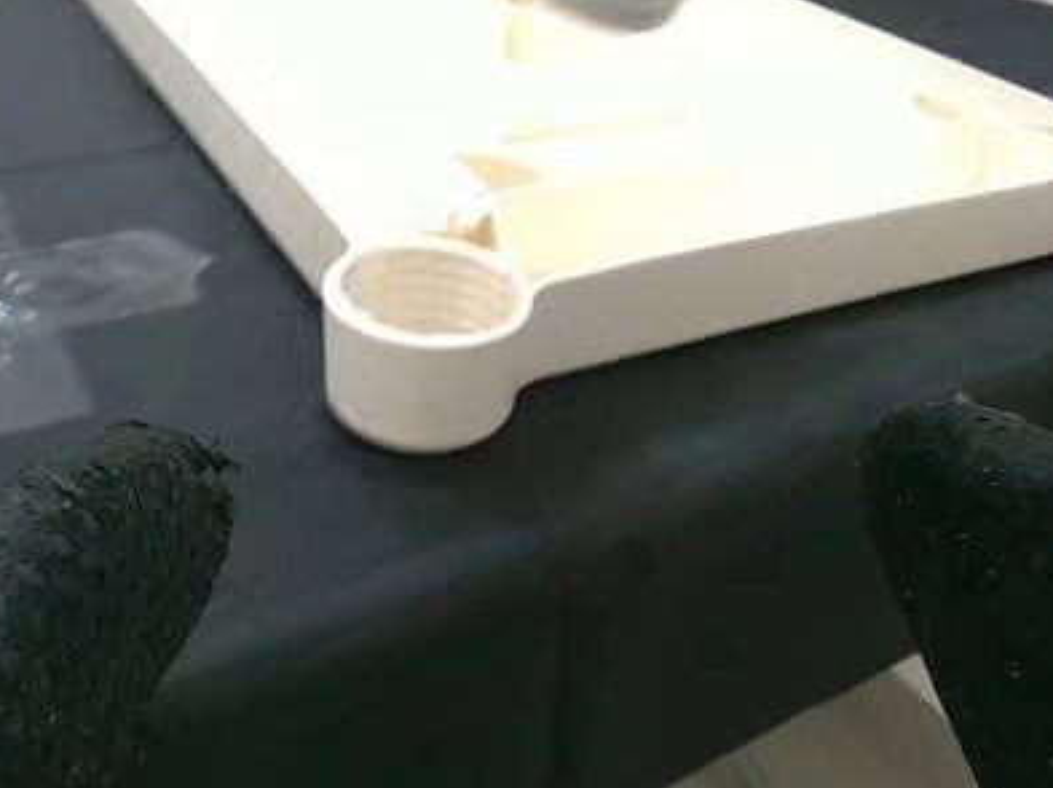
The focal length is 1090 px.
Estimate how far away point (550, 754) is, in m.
0.327
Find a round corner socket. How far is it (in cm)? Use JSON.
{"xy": [451, 360], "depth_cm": 30.4}
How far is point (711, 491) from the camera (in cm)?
32.1
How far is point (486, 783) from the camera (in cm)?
31.5
